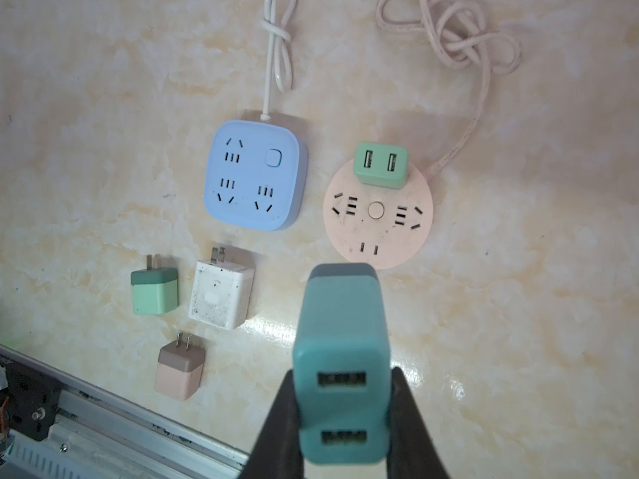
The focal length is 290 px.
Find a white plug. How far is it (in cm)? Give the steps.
Pixel: (220, 293)
Endpoints: (193, 283), (251, 293)
Size in pixels = √((251 − 193)² + (293 − 283)²) = 59 px
Actual size ≈ 5.8 cm
Depth = focal length × actual size / size in pixels = 290 × 5.8 / 59 = 28.5 cm
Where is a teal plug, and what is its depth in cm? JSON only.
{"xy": [342, 334], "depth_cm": 7.3}
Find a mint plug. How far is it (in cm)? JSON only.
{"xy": [154, 291], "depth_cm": 31.1}
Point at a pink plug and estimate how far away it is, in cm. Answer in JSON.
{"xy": [179, 372], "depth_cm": 30.3}
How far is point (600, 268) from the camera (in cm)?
25.4
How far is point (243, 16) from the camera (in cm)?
32.4
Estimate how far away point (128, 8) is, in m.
0.354
